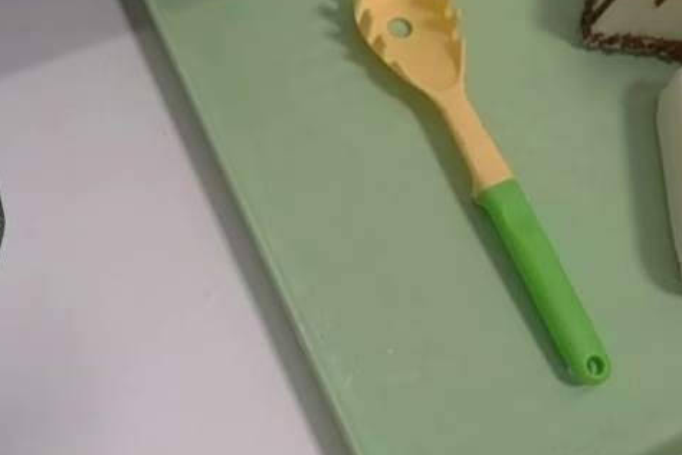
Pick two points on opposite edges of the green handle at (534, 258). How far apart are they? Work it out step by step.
Real span ≈ 7.7 cm
Opposite edges: (494, 185), (602, 382)
Span in the image = √((602 − 494)² + (382 − 185)²) = 225 px
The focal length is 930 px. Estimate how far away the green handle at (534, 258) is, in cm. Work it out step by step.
Depth = focal length × real span / span in the image = 930 × 7.7 / 225 = 31.8 cm
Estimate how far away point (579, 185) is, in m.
0.345
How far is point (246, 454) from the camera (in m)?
0.304
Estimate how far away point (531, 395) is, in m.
0.317
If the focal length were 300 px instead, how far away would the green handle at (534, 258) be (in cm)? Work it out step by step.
Depth = focal length × real span / span in the image = 300 × 7.7 / 225 = 10.3 cm
